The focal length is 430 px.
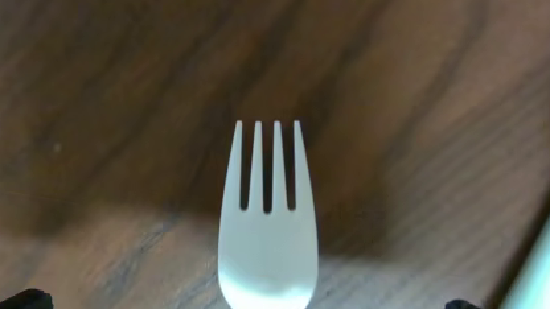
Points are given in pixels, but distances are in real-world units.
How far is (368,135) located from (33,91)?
3.70 inches

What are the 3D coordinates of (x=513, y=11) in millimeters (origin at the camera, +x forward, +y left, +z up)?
(116, -61, 37)

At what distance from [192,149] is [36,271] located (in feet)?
0.196

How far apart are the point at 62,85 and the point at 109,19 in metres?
0.023

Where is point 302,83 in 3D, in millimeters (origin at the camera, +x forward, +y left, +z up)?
(117, -7, 19)

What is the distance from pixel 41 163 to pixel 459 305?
113 millimetres

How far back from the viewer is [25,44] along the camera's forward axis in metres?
0.116

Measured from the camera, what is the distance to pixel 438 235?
0.121 metres

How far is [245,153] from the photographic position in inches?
4.62

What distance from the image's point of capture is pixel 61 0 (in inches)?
4.54

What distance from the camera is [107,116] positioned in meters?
0.117

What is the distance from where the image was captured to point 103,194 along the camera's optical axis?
0.391 ft

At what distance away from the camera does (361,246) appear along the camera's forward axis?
121mm

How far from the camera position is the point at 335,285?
0.398 ft

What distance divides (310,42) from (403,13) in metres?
0.025

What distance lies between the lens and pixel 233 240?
0.109 meters

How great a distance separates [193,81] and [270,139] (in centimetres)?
2.6

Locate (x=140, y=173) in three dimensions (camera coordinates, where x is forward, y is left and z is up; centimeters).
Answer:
(11.9, 3.8, -0.5)
